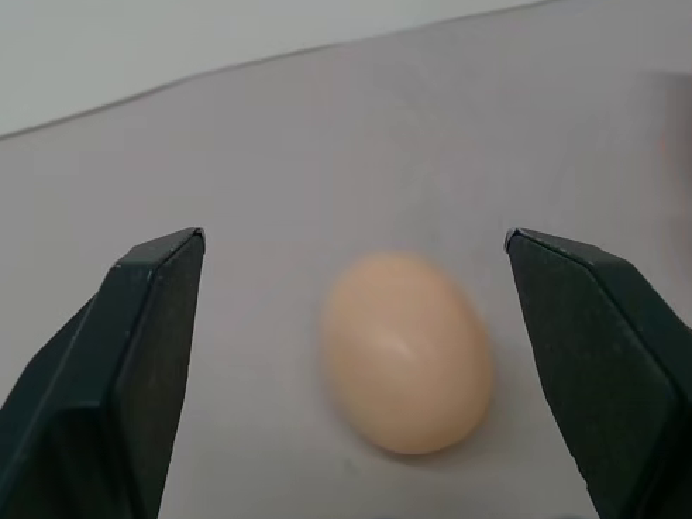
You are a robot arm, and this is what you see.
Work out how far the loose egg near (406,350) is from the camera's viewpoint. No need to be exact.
Around 12 centimetres.
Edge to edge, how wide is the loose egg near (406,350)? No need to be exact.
I'd say 4 centimetres.
